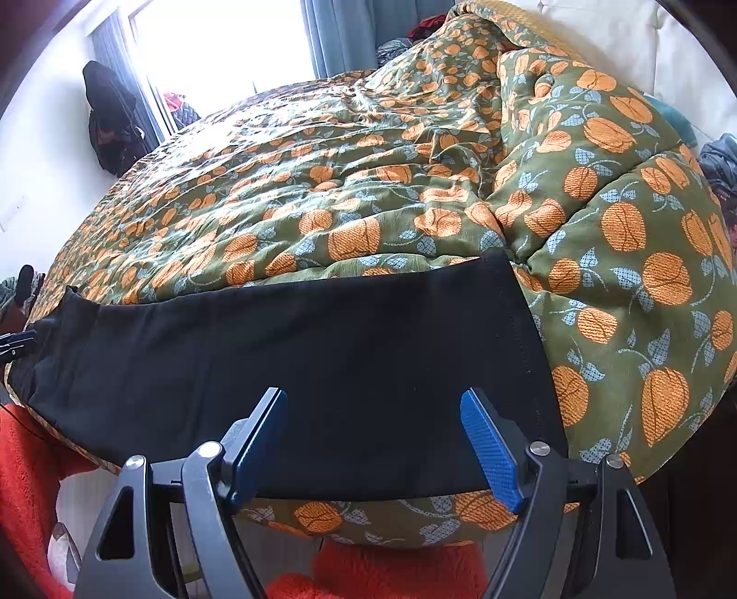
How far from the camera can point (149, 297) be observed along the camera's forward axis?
0.866 feet

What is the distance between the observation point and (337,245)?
237mm

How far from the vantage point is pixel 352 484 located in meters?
0.124

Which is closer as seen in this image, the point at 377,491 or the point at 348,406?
the point at 377,491

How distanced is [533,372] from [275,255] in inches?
8.95

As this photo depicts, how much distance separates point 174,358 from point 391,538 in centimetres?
19.2

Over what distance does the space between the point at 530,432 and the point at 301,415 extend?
0.390 ft

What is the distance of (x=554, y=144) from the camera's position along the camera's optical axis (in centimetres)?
18.7

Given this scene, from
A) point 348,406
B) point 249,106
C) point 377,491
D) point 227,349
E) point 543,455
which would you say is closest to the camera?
point 543,455

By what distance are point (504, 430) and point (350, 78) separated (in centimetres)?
159.4

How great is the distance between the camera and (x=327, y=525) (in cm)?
13.1

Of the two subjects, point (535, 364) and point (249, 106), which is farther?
point (249, 106)

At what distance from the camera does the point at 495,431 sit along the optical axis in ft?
0.249

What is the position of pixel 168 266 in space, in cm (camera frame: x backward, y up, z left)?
(-28.9, 6.5, 26.2)

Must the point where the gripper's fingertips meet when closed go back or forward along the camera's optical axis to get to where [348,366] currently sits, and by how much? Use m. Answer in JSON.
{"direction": "forward", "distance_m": 0.028}

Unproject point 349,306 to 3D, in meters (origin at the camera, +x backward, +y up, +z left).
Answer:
(-0.177, 0.007, 0.015)

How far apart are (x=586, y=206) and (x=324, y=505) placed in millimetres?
269

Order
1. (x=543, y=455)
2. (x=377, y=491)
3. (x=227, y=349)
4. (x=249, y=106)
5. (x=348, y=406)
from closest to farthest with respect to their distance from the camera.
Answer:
(x=543, y=455) < (x=377, y=491) < (x=348, y=406) < (x=227, y=349) < (x=249, y=106)

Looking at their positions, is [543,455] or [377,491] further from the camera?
[377,491]

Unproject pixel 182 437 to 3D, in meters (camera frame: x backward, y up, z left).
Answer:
(-0.141, -0.078, 0.124)

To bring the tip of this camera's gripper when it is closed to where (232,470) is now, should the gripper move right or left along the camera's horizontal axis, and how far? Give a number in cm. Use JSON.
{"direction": "left", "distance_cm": 4.0}

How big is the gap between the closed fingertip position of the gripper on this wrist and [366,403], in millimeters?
18

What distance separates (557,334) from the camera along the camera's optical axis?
14.4 cm

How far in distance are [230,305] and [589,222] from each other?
0.272 m

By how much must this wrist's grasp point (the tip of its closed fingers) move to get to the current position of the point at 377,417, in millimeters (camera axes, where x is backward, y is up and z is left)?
(-10, -15, -1)

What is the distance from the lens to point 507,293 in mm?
154

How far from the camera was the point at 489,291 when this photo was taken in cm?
15.8
